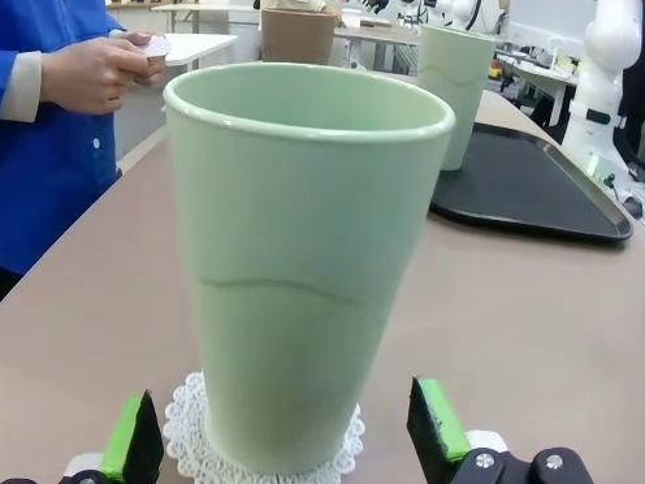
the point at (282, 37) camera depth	0.47 m
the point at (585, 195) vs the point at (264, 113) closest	the point at (264, 113)
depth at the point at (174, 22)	3.55 m
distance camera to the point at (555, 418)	0.24 m
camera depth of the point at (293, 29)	0.47 m
